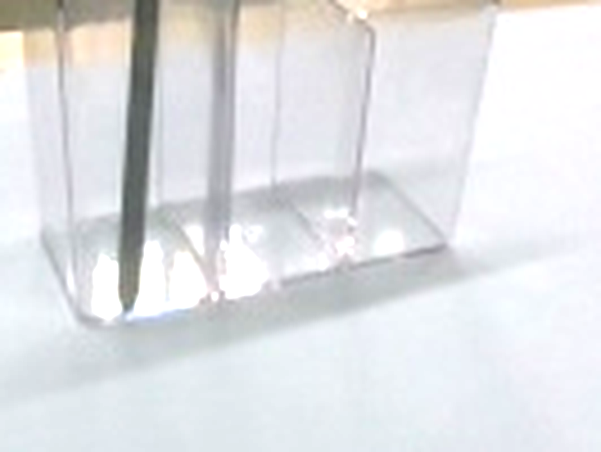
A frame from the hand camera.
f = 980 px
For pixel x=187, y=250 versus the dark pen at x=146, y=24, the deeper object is pixel x=187, y=250.
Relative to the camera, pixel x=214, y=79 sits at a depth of 0.253 m.
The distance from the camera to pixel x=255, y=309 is 0.293 m.
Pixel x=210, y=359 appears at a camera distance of 0.273 m.
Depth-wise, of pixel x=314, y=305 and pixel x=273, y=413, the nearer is pixel x=273, y=413.
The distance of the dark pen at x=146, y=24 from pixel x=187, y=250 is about 0.069 m.
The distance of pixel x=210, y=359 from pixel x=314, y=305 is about 0.040 m.
